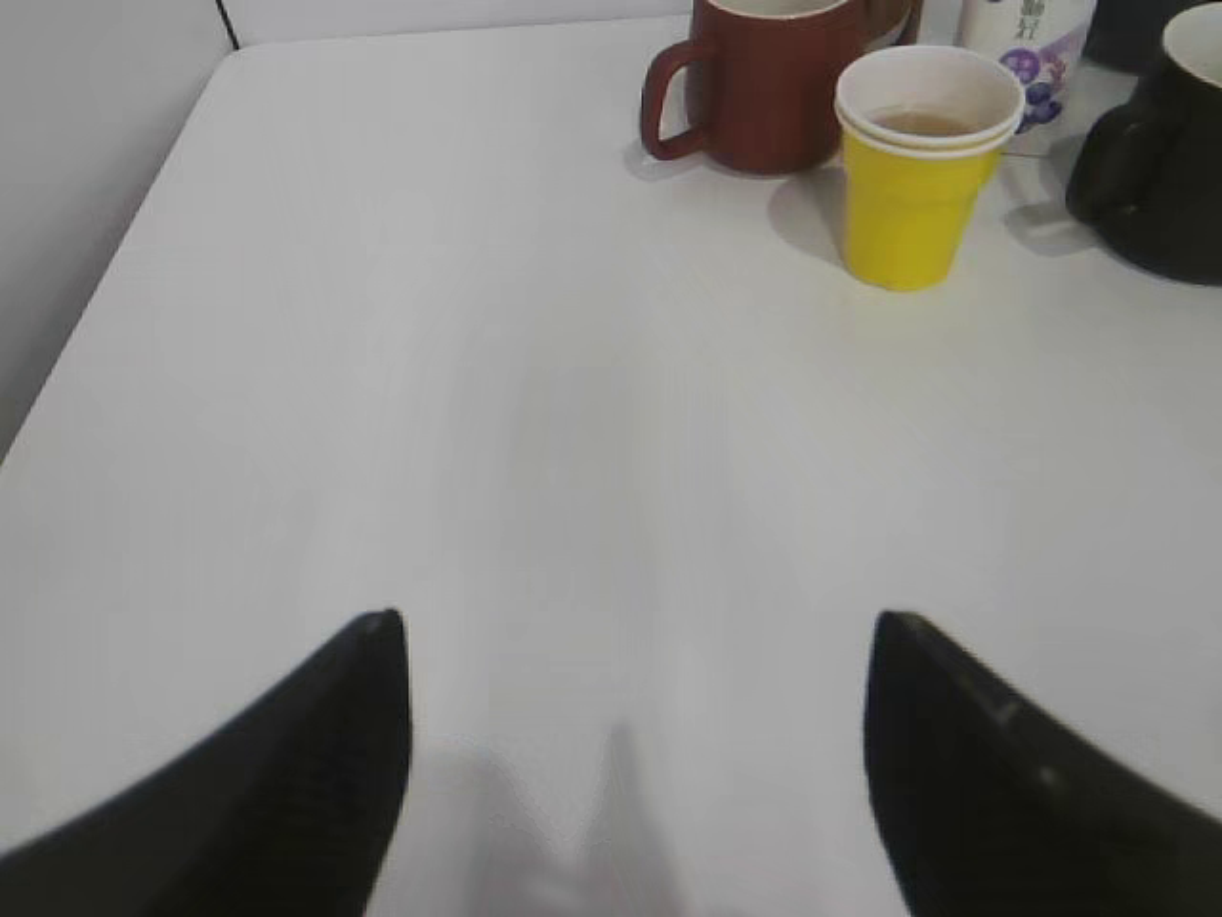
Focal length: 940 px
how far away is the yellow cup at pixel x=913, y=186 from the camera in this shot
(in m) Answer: 0.371
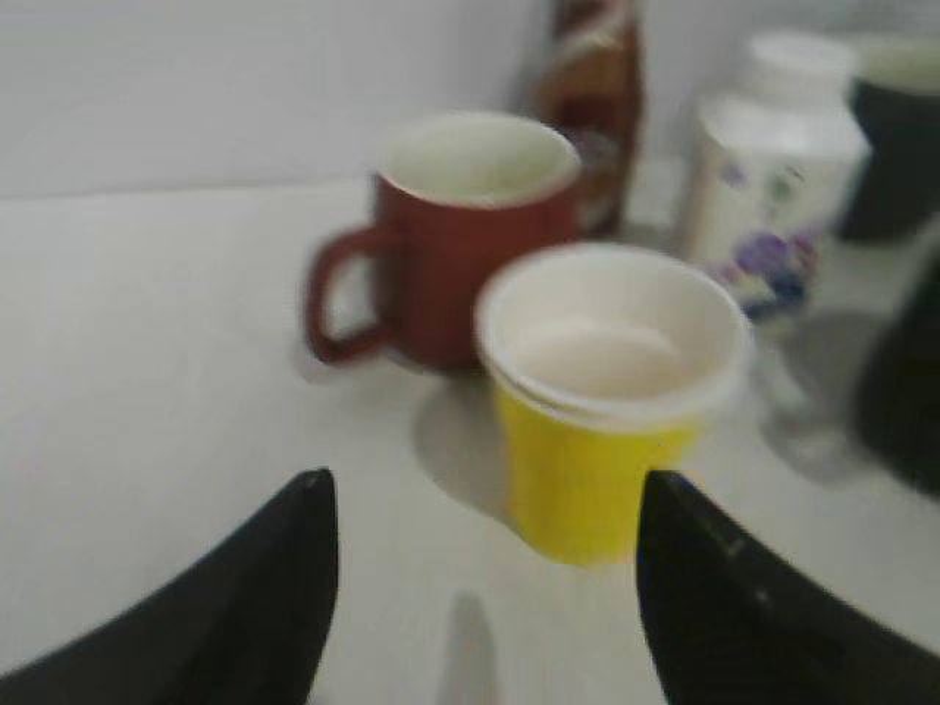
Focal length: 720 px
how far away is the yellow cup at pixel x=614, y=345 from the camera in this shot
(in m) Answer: 0.224
